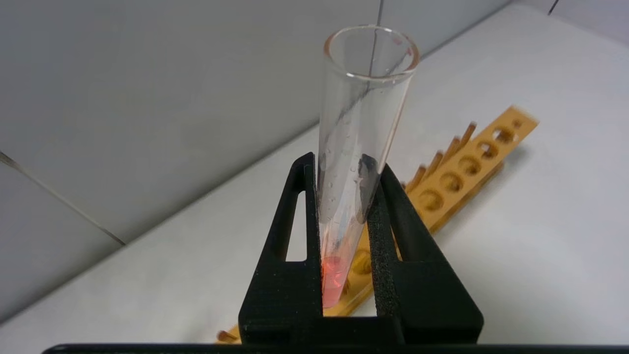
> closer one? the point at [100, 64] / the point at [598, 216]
point at [100, 64]
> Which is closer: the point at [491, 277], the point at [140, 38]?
point at [140, 38]
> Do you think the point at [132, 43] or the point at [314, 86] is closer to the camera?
point at [132, 43]
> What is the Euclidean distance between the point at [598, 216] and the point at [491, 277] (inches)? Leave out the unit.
6.2
